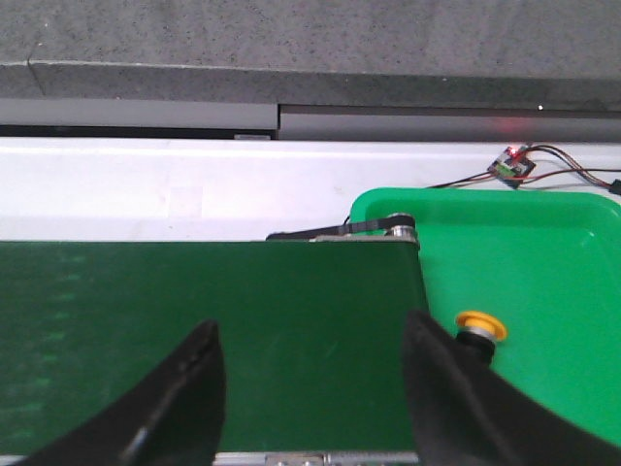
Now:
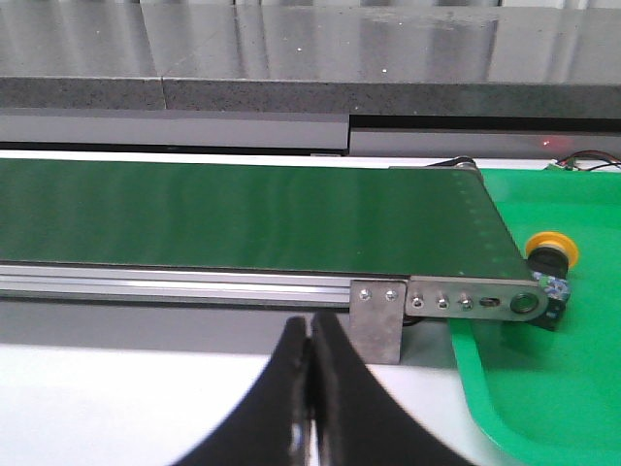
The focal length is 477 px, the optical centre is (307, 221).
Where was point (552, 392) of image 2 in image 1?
out of view
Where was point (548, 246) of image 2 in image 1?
[474, 330]
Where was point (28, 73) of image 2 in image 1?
out of view
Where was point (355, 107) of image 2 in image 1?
[284, 96]
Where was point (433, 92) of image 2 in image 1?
[376, 83]
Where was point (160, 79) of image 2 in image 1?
[26, 63]
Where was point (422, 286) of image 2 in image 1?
out of view
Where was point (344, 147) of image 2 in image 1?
[275, 128]
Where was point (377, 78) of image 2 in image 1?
[309, 58]
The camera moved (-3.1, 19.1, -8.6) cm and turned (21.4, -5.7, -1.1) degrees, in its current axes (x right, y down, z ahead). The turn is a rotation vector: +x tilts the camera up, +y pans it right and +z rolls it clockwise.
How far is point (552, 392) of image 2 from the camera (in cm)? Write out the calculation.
Match in image 1: out of view, so can't triangulate
Estimated depth ≈ 29.9 cm
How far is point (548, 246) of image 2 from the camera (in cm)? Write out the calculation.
Match in image 1: (474, 330)
Lens distortion: small
With the camera's turn undone = (474, 330) rotated by (-21.4, 5.7, 1.1) degrees = (563, 562)
Parallax in y = 562 − 246 = 316 px
Pixels from centre = 562 − 221 = 341 px
Depth = (focal length × move down − pixels from centre × move ahead) / parallax = (477 × 19.1 − 341 × (-8.6)) / 316 = (9110.7 − (-2932.6)) / 316 = 12043.3 / 316 = 38.1 cm
